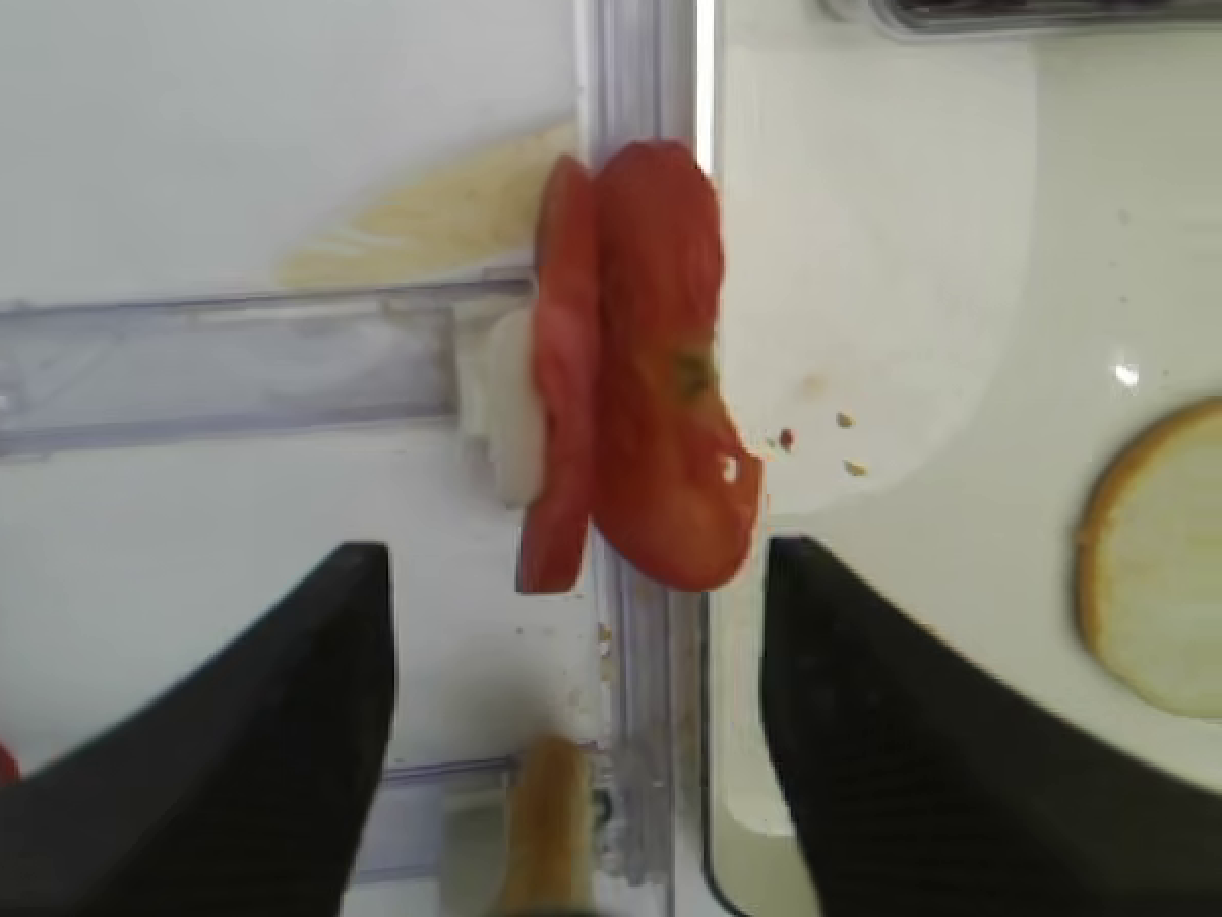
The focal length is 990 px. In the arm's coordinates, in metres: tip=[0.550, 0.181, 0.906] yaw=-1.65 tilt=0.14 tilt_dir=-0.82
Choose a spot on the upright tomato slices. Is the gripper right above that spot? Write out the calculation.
Upright tomato slices: pixel (637, 428)
Going straight down, the gripper lands at: (538, 424)
Error right in the image ≈ 0.020 m
Error up in the image ≈ -0.002 m
Image right, in the arm's axes = (cos(yaw), sin(yaw)) = (cos(-1.65), sin(-1.65)) = (-0.079, -0.997)
Image up, in the arm's axes = (-sin(yaw), cos(yaw)) = (0.997, -0.079)
Move = error right × image right + error up × image up = 0.020 × (-0.079, -0.997) + (-0.002) × (0.997, -0.079) = (-0.004, -0.020) m
Target = tip + move = (0.550, 0.181) + (-0.004, -0.020) = (0.546, 0.161) m
Length of the move = √((-0.004)² + (-0.020)²) = 0.02040 m
Lined up (within 0.02 m)? 0.02040 ≥ 0.02, so no
